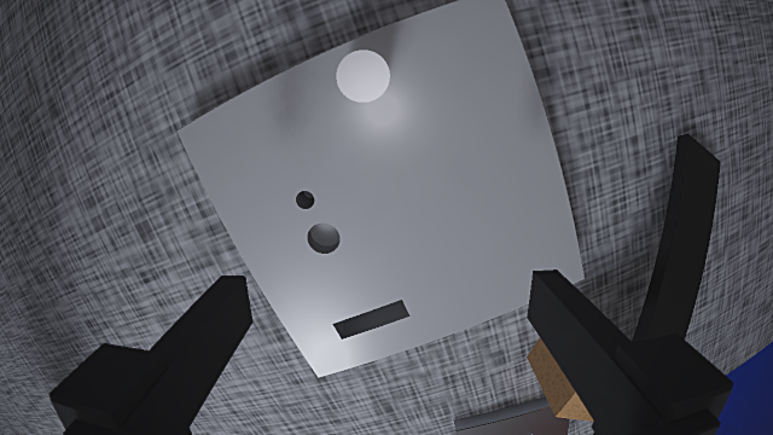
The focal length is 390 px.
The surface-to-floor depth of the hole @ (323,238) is 10 mm.
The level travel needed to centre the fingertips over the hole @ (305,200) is 45 mm.
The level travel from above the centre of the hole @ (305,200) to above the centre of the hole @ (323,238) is 23 mm.
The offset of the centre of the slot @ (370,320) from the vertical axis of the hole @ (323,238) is 56 mm.
